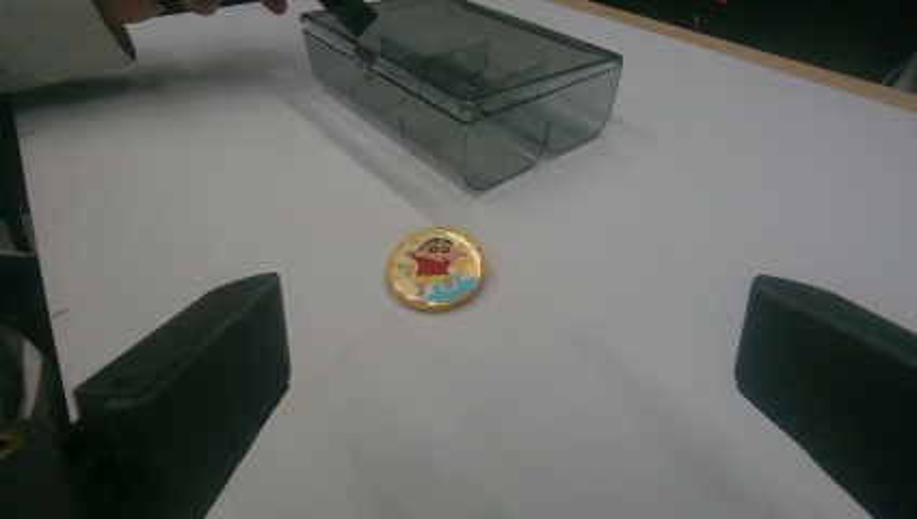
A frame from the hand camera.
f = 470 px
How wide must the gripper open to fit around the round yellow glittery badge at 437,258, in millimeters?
My estimate is 42 millimeters.

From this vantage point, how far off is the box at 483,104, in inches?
About 8.9 inches.

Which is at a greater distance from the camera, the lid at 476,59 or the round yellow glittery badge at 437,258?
The lid.

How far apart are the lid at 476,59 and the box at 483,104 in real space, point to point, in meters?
It's about 0.157 meters.

